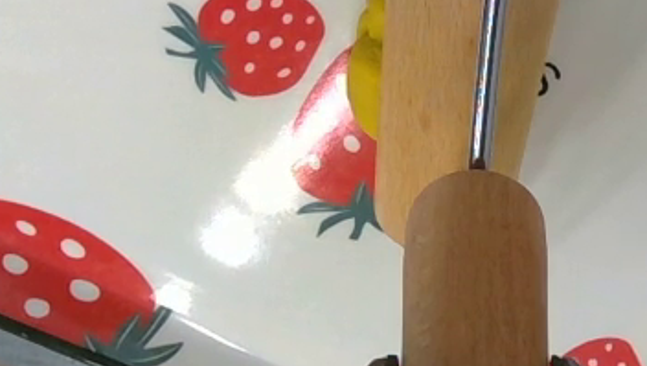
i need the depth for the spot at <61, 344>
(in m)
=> Roughly 0.286 m.
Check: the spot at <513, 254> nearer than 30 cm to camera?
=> Yes
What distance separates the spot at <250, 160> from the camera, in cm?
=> Its depth is about 25.8 cm.
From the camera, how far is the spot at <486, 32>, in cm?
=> It's 16.8 cm away.
